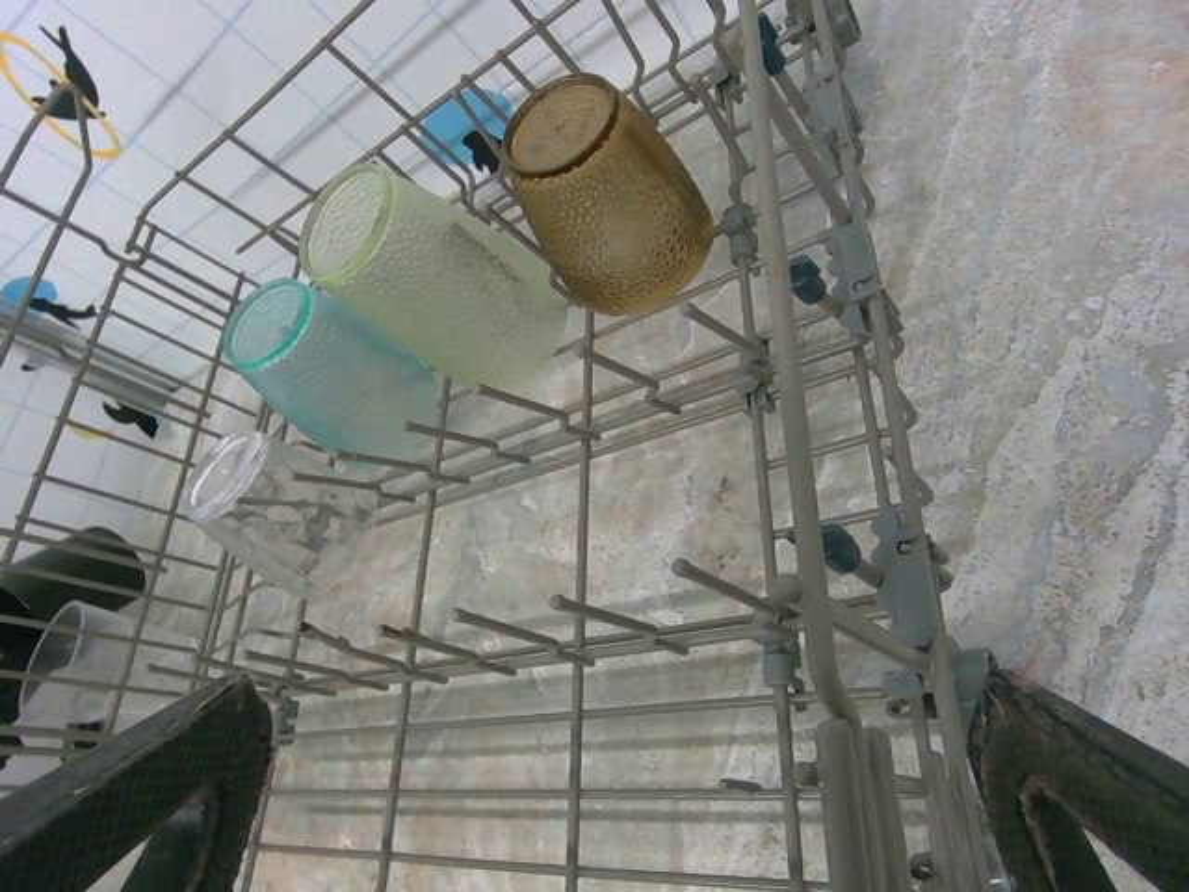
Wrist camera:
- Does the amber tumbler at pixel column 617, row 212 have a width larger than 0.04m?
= yep
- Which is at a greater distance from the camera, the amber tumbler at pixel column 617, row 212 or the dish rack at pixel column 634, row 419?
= dish rack
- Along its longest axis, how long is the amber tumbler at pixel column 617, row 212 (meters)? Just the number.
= 0.099
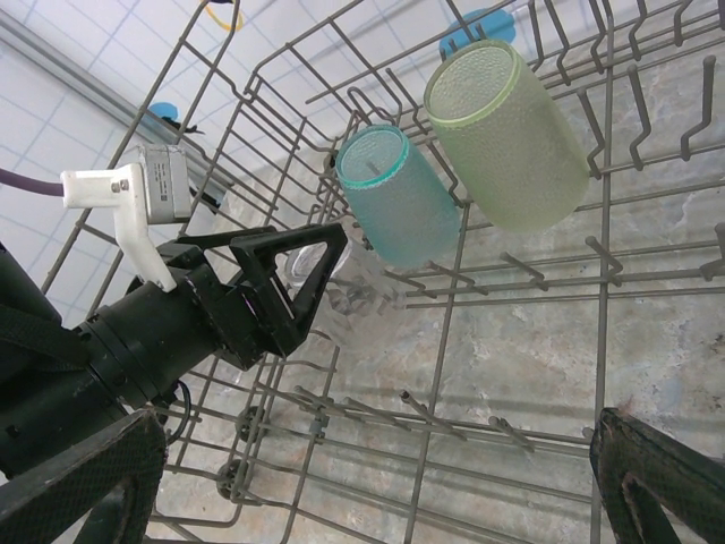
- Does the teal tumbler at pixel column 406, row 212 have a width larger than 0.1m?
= nope
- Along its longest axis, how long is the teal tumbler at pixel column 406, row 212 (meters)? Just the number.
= 0.112
